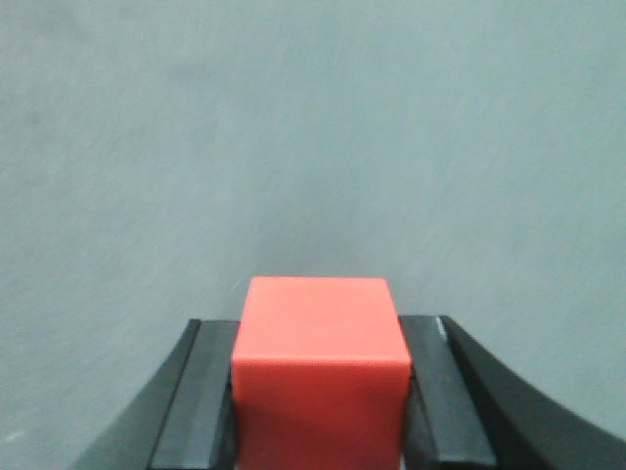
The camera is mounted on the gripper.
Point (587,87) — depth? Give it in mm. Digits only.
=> 460
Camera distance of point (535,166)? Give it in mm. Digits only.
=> 402
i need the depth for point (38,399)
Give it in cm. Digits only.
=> 27.6
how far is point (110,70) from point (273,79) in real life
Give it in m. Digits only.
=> 0.140
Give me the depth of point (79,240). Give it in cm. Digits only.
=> 33.1
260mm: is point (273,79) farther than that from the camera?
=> Yep.
